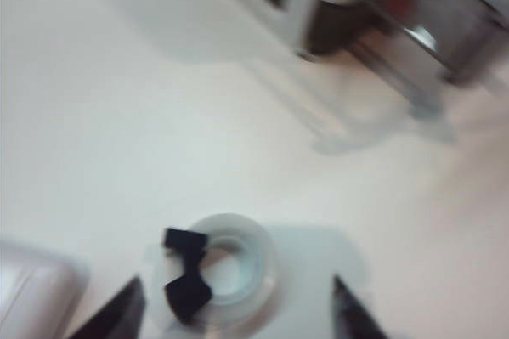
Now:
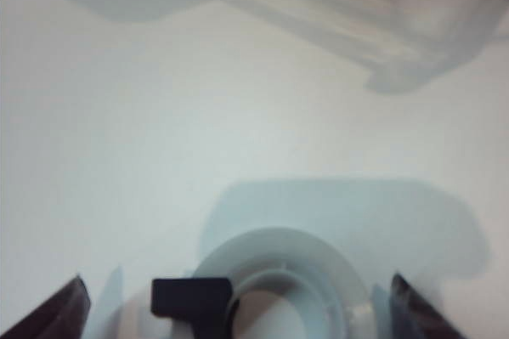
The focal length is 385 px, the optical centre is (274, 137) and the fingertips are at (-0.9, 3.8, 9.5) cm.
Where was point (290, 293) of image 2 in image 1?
[236, 253]
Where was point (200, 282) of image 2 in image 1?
[192, 234]
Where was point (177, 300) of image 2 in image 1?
[178, 241]
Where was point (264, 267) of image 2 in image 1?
[228, 234]
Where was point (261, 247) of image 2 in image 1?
[226, 224]
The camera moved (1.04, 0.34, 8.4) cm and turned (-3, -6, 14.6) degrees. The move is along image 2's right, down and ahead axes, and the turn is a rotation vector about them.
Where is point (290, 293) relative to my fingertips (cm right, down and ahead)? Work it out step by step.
Match in image 1: (236, 253)
Lens distortion: small
With the camera's turn undone = (236, 253) rotated by (3, 6, -14.6) degrees = (304, 232)
Parallax in y = 232 - 293 = -61 px
Pixels from centre = 232 - 137 = 95 px
Depth = (focal length * move down - pixels from centre * move ahead) / parallax = (385 * 0.34 - 95 * 8.4) / (-61) = (130.9 - 798) / (-61) = -667.1 / (-61) = 10.9 cm
Right of the camera = (x - centre x) * depth / focal length = (290 - 274) * 10.9 / 385 = 0.5 cm
Down from the camera = (y - centre y) * depth / focal length = (293 - 137) * 10.9 / 385 = 4.4 cm
Offset = (right, down, depth) - fingertips = (0.5, 4.4, 10.9) - (-0.9, 3.8, 9.5) = (1.4, 0.6, 1.4) cm
Would the fingertips close on that exact spot? maybe
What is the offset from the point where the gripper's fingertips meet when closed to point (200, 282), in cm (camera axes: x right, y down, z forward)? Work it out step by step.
Match in image 1: (192, 234)
Lens distortion: small
With the camera's turn undone = (192, 234) rotated by (3, 6, -14.6) degrees = (257, 224)
Parallax in y = 224 - 282 = -58 px
Pixels from centre = 224 - 137 = 87 px
Depth = (focal length * move down - pixels from centre * move ahead) / parallax = (385 * 0.34 - 87 * 8.4) / (-58) = (130.9 - 730.8) / (-58) = -599.9 / (-58) = 10.3 cm
Right of the camera = (x - centre x) * depth / focal length = (200 - 274) * 10.3 / 385 = -2.0 cm
Down from the camera = (y - centre y) * depth / focal length = (282 - 137) * 10.3 / 385 = 3.9 cm
Offset = (right, down, depth) - fingertips = (-2.0, 3.9, 10.3) - (-0.9, 3.8, 9.5) = (-1.1, 0.1, 0.8) cm
Would the fingertips close on that exact spot? maybe
